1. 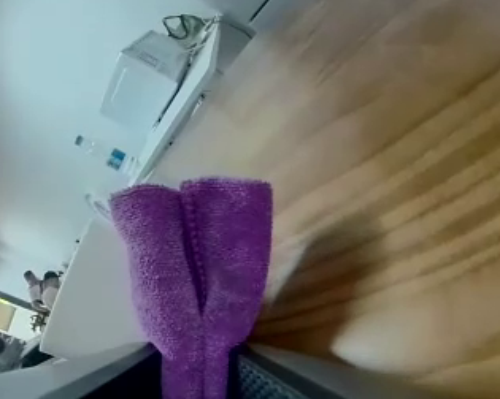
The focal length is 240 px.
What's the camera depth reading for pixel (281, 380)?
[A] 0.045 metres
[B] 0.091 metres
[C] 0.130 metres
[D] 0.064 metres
[D]
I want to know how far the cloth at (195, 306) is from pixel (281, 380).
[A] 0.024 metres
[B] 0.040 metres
[B]
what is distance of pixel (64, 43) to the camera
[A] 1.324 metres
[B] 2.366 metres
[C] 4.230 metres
[A]
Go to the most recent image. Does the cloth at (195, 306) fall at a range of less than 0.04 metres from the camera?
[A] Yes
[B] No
[B]
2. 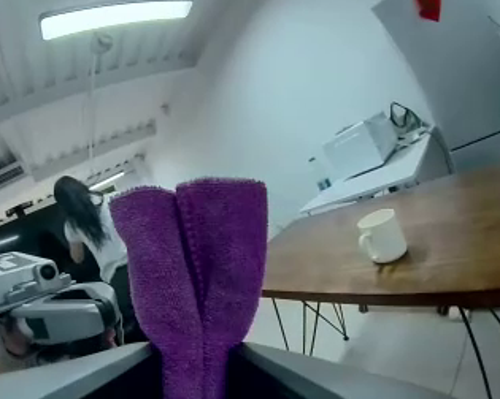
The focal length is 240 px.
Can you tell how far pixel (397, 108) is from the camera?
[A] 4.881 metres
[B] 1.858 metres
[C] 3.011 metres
[B]
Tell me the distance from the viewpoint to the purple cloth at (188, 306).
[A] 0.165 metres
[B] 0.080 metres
[B]
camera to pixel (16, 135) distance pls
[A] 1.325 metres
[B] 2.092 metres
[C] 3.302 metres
[B]
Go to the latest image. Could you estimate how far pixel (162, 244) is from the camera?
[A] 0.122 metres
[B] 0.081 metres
[B]
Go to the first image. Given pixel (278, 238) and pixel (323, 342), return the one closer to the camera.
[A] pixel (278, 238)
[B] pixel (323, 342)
[B]
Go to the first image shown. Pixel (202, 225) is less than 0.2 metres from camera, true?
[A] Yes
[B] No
[A]
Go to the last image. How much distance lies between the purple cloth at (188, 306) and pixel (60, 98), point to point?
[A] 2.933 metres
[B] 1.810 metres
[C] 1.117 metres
[A]
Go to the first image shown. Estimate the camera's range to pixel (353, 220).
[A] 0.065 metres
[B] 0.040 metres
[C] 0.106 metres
[C]
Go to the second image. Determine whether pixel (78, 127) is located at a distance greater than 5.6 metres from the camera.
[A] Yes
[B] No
[B]
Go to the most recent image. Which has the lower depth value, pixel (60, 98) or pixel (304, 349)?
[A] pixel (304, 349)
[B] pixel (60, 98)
[A]
